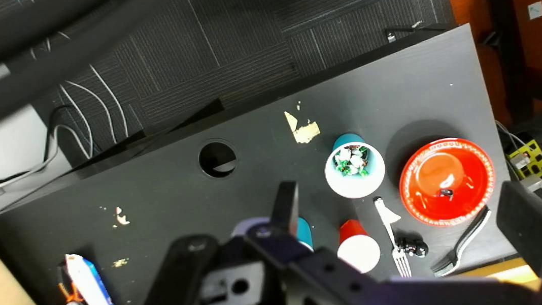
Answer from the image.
Could you estimate how far the fork at pixel column 390, row 217 is from the camera?
1. 77.4 cm 2. 13.7 cm 3. 24.4 cm 4. 43.4 cm
1.

Could you estimate how far the red bowl at pixel column 448, row 172 is from the camera?
1. 75.4 cm 2. 146.7 cm
1.

What does the red bowl at pixel column 448, row 172 measure across?
1. 33.2 cm 2. 61.6 cm 3. 17.9 cm
3.

